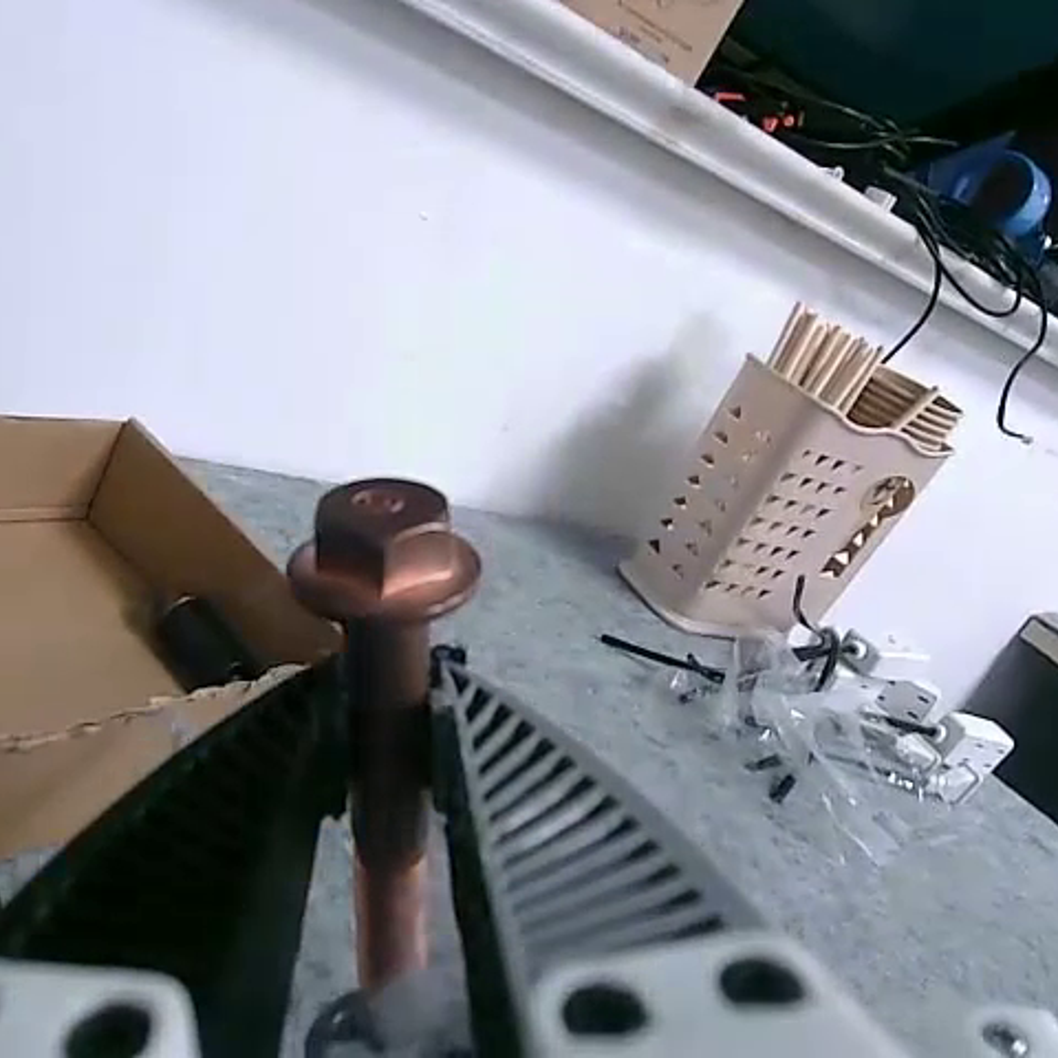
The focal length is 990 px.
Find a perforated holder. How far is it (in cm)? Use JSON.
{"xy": [794, 490], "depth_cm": 57.0}
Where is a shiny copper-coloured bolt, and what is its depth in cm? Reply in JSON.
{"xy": [386, 567], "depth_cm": 10.4}
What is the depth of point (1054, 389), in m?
0.837
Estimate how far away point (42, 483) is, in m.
0.391
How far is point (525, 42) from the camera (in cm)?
45.9
